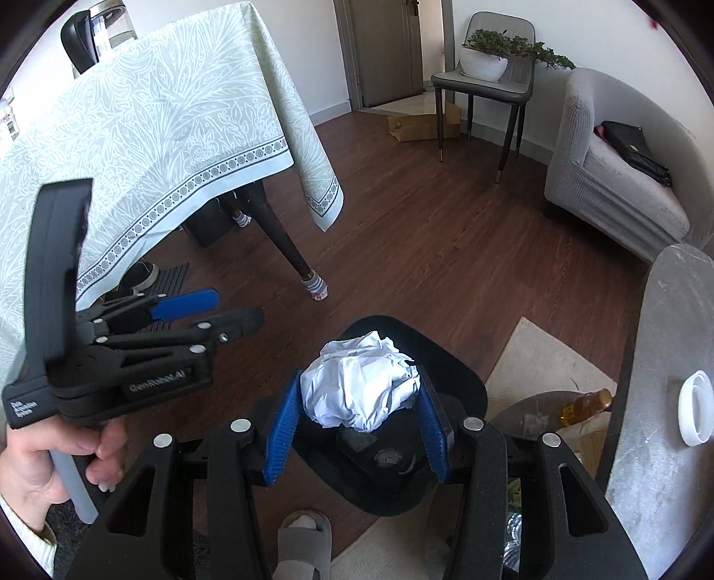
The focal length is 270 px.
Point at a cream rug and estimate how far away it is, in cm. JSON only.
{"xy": [548, 366], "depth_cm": 55.8}
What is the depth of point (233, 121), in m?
0.281
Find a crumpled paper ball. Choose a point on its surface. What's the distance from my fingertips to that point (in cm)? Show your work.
Where the fingertips would meet: pixel (358, 376), depth ≈ 12.9 cm
Crumpled paper ball: pixel (360, 383), depth ≈ 9.8 cm
Ahead = object depth - fingertip depth = 9.8 - 12.9 = -3.1 cm
Right of the fingertips ≈ 0.1 cm
Down from the fingertips ≈ -0.6 cm
Straight-line distance = √(ahead² + right² + down²) = √((-3.1)² + 0.1² + (-0.6)²) = 3.2 cm
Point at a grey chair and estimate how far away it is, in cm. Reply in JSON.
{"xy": [482, 84], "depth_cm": 74.8}
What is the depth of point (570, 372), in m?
0.533
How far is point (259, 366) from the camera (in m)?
0.672
